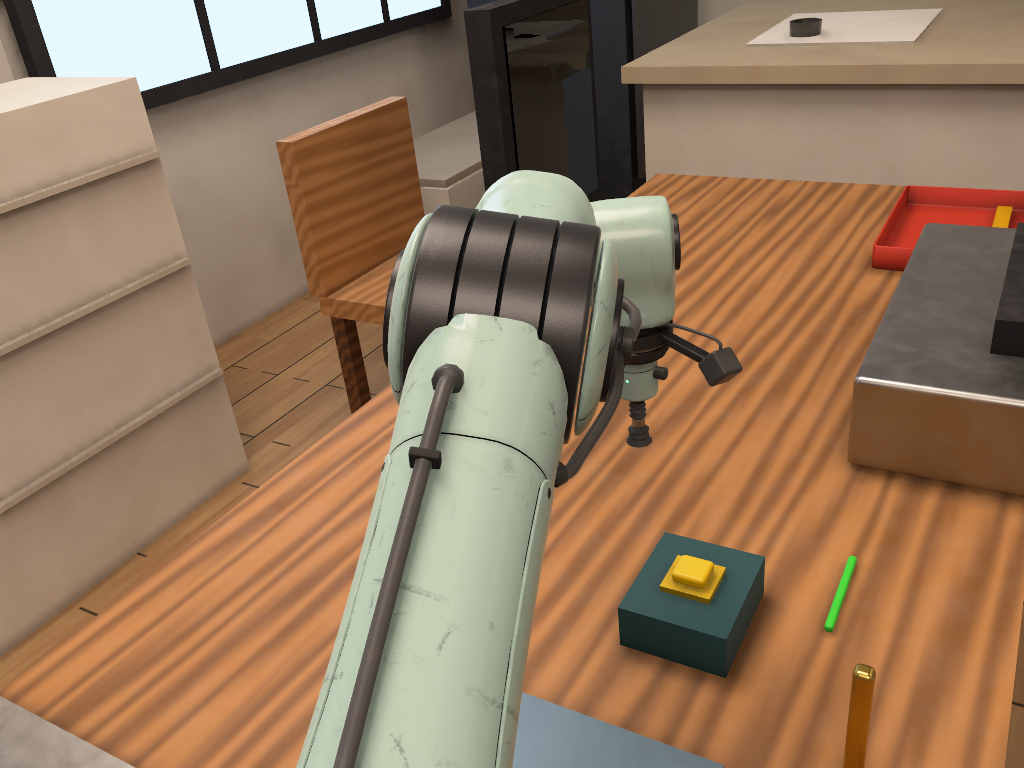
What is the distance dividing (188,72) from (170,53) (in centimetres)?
9.7

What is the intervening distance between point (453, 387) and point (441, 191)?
10.467 ft

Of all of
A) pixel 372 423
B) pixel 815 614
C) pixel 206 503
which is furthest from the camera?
pixel 206 503

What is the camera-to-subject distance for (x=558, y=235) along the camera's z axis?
1.317 feet

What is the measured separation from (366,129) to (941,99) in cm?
162.3

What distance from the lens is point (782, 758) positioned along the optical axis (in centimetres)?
86.4

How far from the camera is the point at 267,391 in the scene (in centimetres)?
334.4

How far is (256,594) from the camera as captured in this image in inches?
45.32

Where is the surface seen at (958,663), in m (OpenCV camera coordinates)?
(0.460, 0.288, 0.941)

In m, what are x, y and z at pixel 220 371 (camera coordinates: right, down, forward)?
(-0.862, -0.037, 2.698)

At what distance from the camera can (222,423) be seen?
2765mm

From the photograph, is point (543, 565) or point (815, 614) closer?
point (815, 614)

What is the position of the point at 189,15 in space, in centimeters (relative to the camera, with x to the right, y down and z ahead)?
(-117.4, -134.1, 332.2)

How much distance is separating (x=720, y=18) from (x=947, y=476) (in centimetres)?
275.8

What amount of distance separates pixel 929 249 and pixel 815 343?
0.240 metres

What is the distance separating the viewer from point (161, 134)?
335.7 cm

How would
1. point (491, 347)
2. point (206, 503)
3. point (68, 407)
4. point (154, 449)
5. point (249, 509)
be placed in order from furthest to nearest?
point (206, 503) → point (154, 449) → point (68, 407) → point (249, 509) → point (491, 347)

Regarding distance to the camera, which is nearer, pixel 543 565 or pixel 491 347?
pixel 491 347

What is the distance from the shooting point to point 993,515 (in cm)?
113.8

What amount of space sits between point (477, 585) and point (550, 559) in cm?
85.1

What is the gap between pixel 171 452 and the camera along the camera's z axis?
2.611 metres

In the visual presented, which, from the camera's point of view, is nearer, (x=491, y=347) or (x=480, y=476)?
(x=480, y=476)

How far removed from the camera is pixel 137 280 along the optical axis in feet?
7.937
